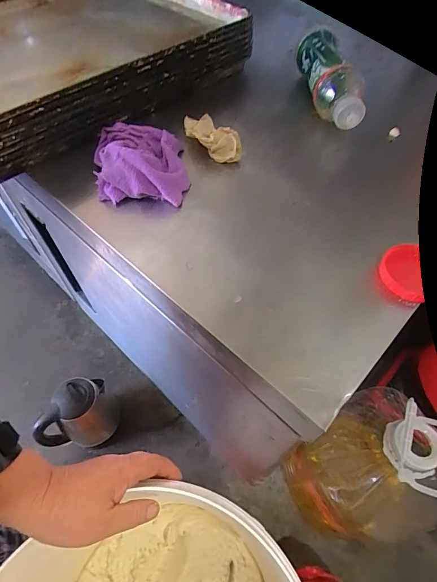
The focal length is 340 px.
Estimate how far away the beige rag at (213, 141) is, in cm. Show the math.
Edges: (186, 116), (237, 162)
Actual span ≈ 9.8 cm
Span in the image = √((237 − 186)² + (162 − 116)²) = 69 px
Depth = focal length × actual span ÷ span in the image = 340 × 9.8 ÷ 69 = 48.3 cm
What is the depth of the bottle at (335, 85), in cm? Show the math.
Edges: (311, 30), (351, 129)
Actual span ≈ 16.8 cm
Span in the image = √((351 − 311)² + (129 − 30)²) = 107 px
Depth = focal length × actual span ÷ span in the image = 340 × 16.8 ÷ 107 = 53.4 cm
